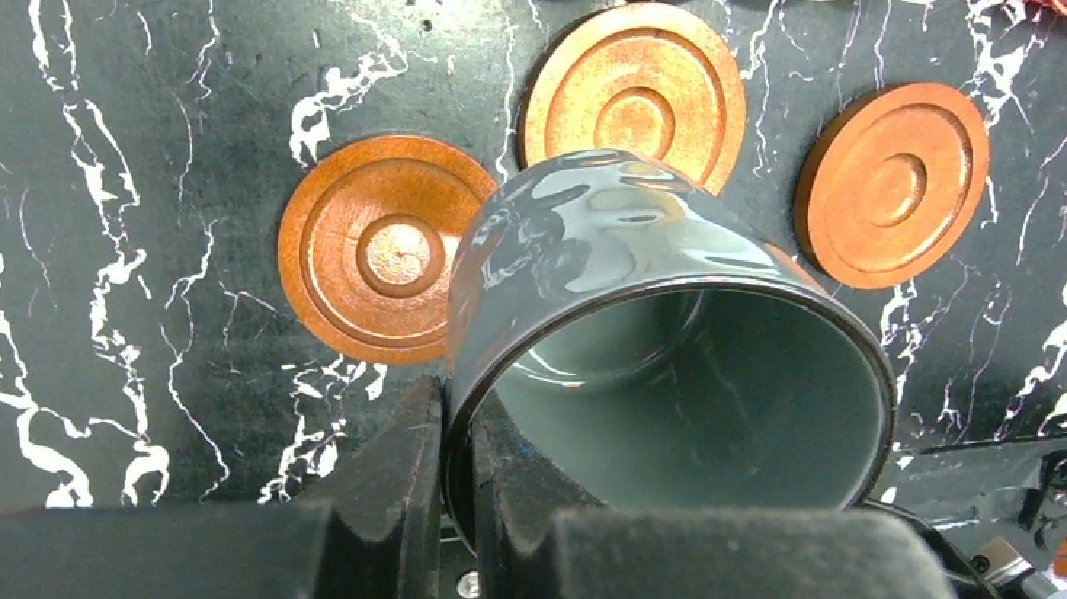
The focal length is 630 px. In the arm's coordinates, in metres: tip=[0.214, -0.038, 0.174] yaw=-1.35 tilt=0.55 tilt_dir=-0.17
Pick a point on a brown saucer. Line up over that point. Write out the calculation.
Brown saucer: pixel (387, 199)
Spot straight below the gripper: (387, 235)
Gap right in the picture ~ 0.000 m
Gap up in the picture ~ 0.017 m
Picture right, in the arm's axes = (cos(yaw), sin(yaw)) = (cos(-1.35), sin(-1.35)) = (0.219, -0.976)
Picture up, in the arm's axes = (-sin(yaw), cos(yaw)) = (0.976, 0.219)
Move = gap right * picture right + gap up * picture up = 0.000 * (0.219, -0.976) + 0.017 * (0.976, 0.219) = (0.017, 0.004) m
Target = tip + move = (0.214, -0.038) + (0.017, 0.004) = (0.231, -0.034) m
Length of the move = sqrt(0.017**2 + 0.004**2) = 0.017 m
Lined up before the move (within 0.02 m)? 0.017 < 0.02, so yes
